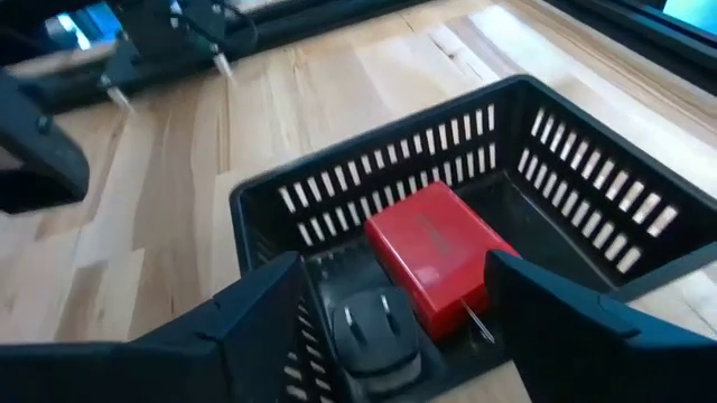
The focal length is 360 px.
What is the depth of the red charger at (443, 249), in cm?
15.6
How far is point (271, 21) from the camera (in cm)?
39.5
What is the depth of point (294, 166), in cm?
16.8
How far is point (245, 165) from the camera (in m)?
0.263
